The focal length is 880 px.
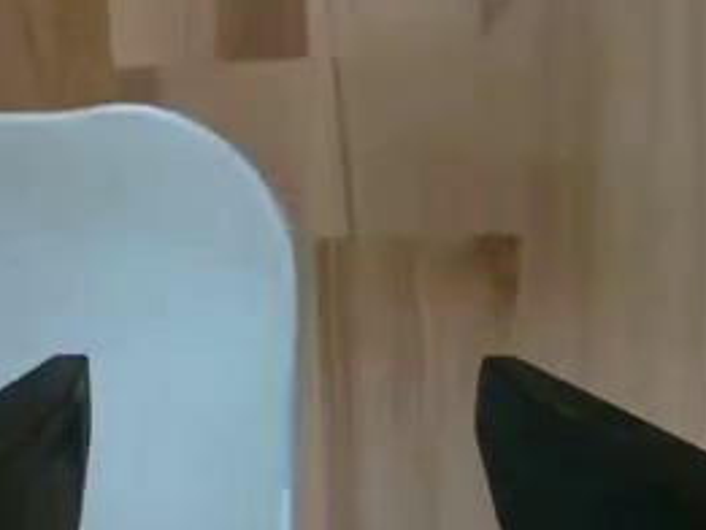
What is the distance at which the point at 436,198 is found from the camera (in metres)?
0.202

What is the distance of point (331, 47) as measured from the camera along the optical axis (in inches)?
7.69

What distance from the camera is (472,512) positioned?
0.217 meters

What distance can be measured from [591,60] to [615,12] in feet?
0.036

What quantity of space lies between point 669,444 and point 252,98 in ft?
0.443

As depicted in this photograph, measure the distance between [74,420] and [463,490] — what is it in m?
0.142

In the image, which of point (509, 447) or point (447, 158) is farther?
point (447, 158)

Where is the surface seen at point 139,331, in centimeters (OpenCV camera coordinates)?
(-5.3, 1.6, 21.0)

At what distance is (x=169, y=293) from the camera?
8.20 inches

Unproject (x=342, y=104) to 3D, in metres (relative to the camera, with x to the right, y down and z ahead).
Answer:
(-0.003, -0.036, 0.198)

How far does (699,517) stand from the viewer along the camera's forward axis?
0.071 m

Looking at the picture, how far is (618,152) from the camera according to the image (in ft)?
0.652

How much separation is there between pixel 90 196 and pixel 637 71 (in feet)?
0.410

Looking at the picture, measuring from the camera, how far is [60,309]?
21.0 cm

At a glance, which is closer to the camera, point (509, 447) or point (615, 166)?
point (509, 447)

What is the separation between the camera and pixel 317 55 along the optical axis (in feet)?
0.642

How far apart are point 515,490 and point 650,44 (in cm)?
12.8

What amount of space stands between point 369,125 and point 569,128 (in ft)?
0.141

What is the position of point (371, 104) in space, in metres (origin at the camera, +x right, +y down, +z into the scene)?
(0.003, -0.036, 0.198)

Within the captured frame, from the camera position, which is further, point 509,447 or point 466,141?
point 466,141

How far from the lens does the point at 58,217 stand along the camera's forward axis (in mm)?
205
